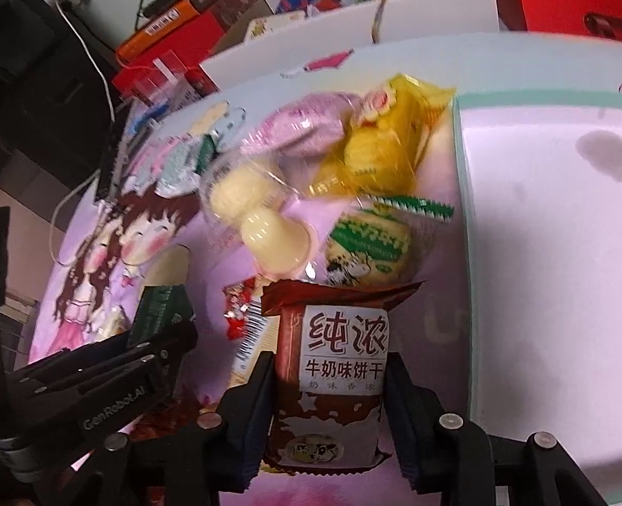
- What depth would a depth sensor at the camera report for the spot at pixel (446, 407) in inches? Use a full sentence.
- The distance between the lens and the spot at pixel (446, 407) is 5.1 inches.
- closer one? the spot at pixel (295, 253) / the spot at pixel (293, 47)
Use a full sentence.
- Between the spot at pixel (295, 253) and the spot at pixel (293, 47), the one that comes first in depth is the spot at pixel (295, 253).
- How far from the camera would you say the spot at pixel (356, 229) is in inches? Use a full sentence.
- Along the camera's viewing axis, the spot at pixel (356, 229) is 7.0 inches out.
- Compute the norm of the vector from the spot at pixel (293, 47) to the spot at pixel (446, 407). Give it in inches. Reply in plain English.
- Straight-line distance, the spot at pixel (293, 47) to the spot at pixel (446, 407): 16.5 inches.
- For the log: distance between the spot at pixel (517, 344) and the spot at pixel (356, 229) in inches? Use a full sentence.
- The real-world distance between the spot at pixel (517, 344) and the spot at pixel (356, 229) is approximately 4.2 inches.
- The spot at pixel (63, 357) vs the spot at pixel (517, 344): how much deeper into the scene is the first in inches? Use a full sentence.
- The distance from the camera to the spot at pixel (63, 357) exceeds that to the spot at pixel (517, 344) by 0.9 inches.
- What depth does the camera see the spot at pixel (271, 420) at in inches? Use a full sentence.
- The range from the camera to the spot at pixel (271, 420) is 3.8 inches.
- I need the actual distance from the spot at pixel (295, 253) to the spot at pixel (271, 420), not the on-screen one. Give it in inches. Use a full sentence.
- The 3D distance between the spot at pixel (295, 253) and the spot at pixel (271, 420) comes to 4.6 inches.
